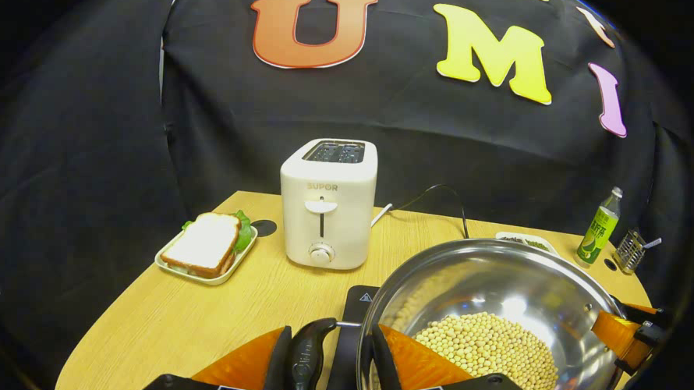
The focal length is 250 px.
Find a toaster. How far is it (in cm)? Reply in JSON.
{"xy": [329, 171], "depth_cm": 27.2}
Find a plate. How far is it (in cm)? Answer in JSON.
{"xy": [239, 257], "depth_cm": 33.3}
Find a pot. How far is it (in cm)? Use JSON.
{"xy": [471, 276], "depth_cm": 22.8}
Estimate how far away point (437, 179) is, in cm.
56.4
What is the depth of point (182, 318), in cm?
23.8
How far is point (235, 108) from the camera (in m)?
0.491
